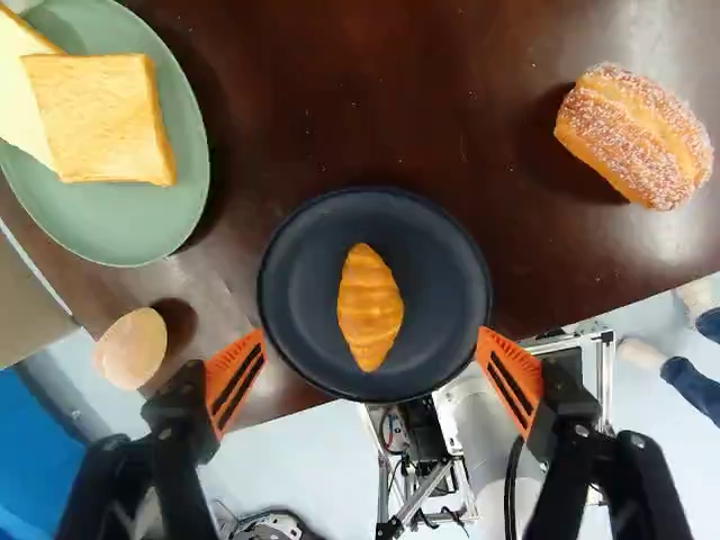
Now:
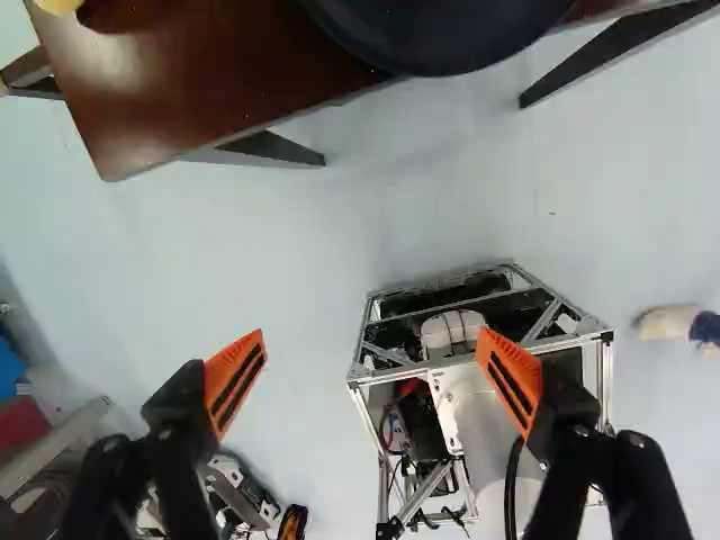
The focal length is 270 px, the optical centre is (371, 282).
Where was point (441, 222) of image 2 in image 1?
hidden
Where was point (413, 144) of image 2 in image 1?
hidden
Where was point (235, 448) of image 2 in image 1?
[290, 506]
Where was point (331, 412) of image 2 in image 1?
[371, 466]
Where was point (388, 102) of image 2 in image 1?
hidden
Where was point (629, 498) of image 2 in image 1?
on the gripper
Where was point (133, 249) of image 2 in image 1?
hidden
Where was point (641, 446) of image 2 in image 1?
on the gripper
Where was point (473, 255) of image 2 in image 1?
hidden
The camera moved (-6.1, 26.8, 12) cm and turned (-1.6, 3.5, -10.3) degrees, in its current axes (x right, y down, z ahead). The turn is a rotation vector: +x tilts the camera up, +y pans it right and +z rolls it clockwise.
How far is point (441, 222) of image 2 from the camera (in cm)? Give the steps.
Same point in image 1: hidden, so can't triangulate
Estimated depth ≈ 91.3 cm
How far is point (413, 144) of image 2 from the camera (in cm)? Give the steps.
Same point in image 1: hidden, so can't triangulate
Estimated depth ≈ 83.1 cm
